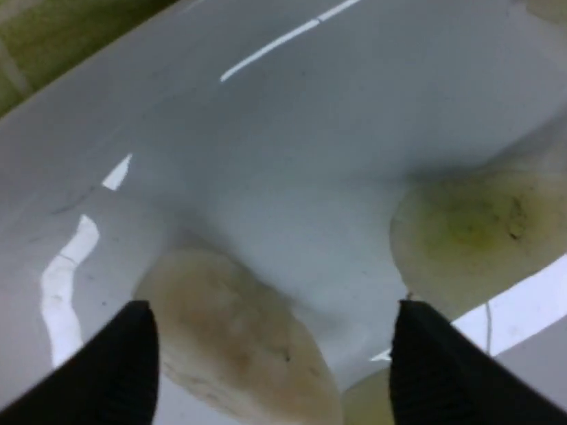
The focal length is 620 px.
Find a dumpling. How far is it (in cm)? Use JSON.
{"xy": [242, 357], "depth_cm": 13.5}
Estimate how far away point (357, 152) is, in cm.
14.6
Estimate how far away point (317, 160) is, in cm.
14.5
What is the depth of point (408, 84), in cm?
14.3
